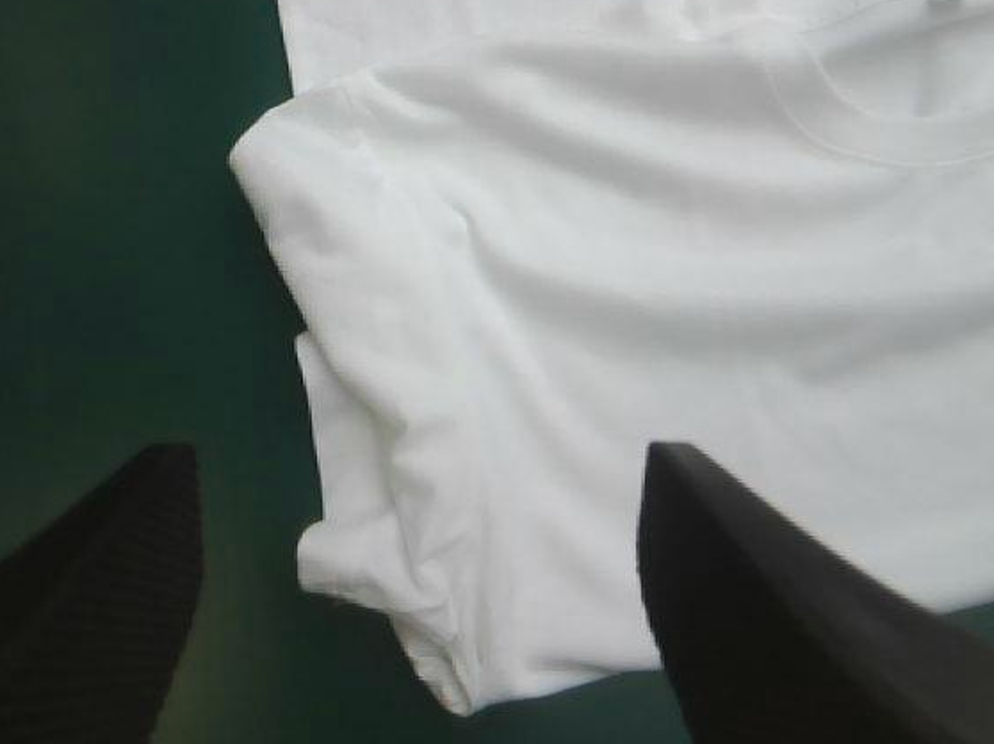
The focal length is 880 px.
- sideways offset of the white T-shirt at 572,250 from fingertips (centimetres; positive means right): 6
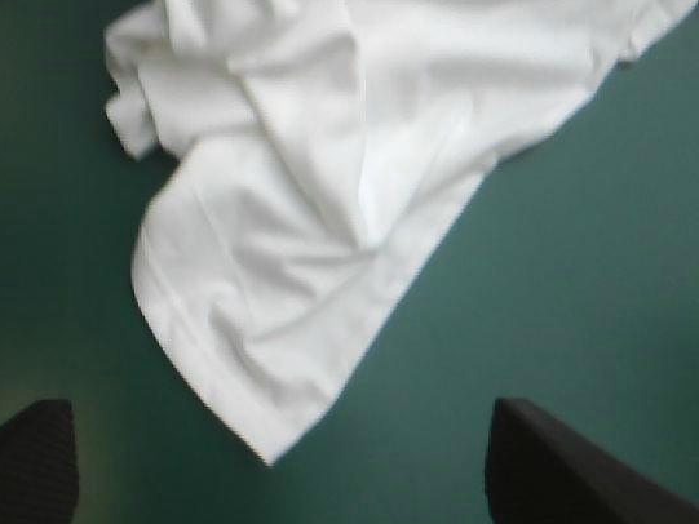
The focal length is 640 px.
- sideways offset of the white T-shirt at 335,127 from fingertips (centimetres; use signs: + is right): 3
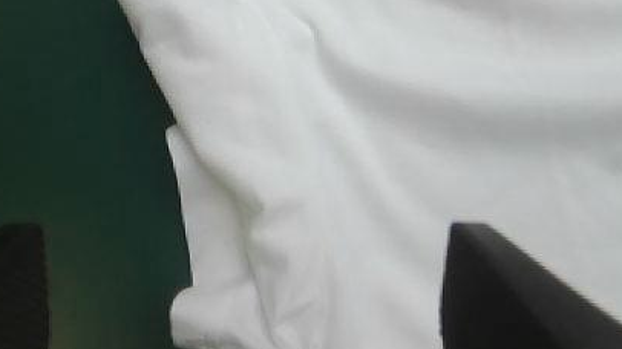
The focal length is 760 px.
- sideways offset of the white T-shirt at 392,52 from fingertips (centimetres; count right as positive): 7
